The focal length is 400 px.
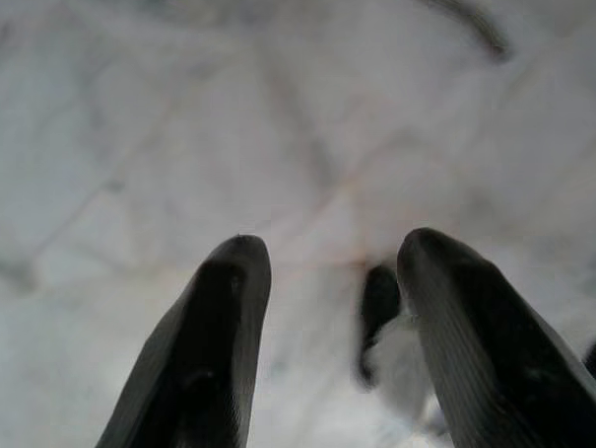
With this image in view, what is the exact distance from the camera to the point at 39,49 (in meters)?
0.84

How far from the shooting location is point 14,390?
78.1cm

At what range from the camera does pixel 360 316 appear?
69.0cm

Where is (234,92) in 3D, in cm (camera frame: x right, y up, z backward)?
(-12.4, 26.0, -79.1)

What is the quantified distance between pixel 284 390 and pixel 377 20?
0.72m

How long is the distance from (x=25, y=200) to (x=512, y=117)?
3.202 ft

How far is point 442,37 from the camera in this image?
776 mm

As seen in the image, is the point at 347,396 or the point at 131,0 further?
the point at 131,0

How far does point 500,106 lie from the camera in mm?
760

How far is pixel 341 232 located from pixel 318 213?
0.05 metres

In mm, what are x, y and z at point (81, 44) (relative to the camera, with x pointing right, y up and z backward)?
(-448, 370, -827)

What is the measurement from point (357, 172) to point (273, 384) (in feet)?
1.33

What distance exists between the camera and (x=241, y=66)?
2.611 ft

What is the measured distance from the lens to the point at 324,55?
0.79 m

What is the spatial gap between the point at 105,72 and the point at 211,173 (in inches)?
12.26

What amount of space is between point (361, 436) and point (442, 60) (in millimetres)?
707

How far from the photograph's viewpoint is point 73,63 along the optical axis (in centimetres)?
82.5

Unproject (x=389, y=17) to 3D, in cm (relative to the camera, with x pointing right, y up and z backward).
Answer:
(18.3, 41.2, -78.6)

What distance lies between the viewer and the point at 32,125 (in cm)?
82.2
